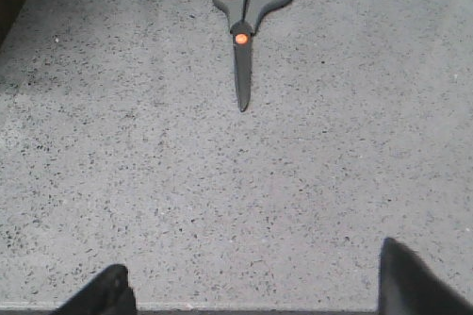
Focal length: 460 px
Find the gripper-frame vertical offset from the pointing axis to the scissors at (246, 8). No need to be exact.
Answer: Move the gripper 2 in up.
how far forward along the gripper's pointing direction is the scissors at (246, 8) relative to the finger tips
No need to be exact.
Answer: About 14 in, forward only.
